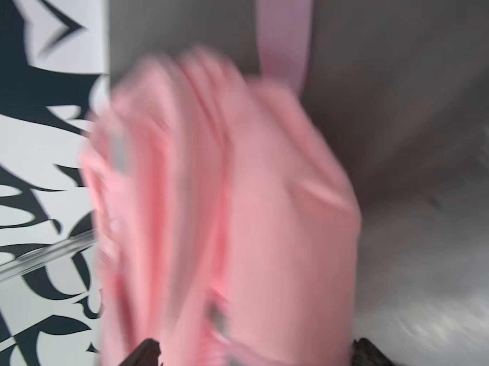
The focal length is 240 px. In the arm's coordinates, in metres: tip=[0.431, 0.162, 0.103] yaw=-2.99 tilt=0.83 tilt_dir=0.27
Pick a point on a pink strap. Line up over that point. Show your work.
Pink strap: pixel (283, 13)
Where the gripper would land: (359, 248)
Gap right in the image ≈ -0.067 m
Gap up in the image ≈ 0.109 m
Image right, in the arm's axes = (cos(yaw), sin(yaw)) = (cos(-2.99), sin(-2.99)) = (-0.989, -0.151)
Image up, in the arm's axes = (-sin(yaw), cos(yaw)) = (0.151, -0.989)
Move = gap right * image right + gap up * image up = -0.067 * (-0.989, -0.151) + 0.109 * (0.151, -0.989) = (0.083, -0.098) m
Goal = tip + move = (0.431, 0.162) + (0.083, -0.098) = (0.514, 0.064) m
Length of the move = sqrt(0.083^2 + (-0.098)^2) = 0.128 m
Lined up before the move (within 0.02 m)? 0.128 >= 0.02, so no
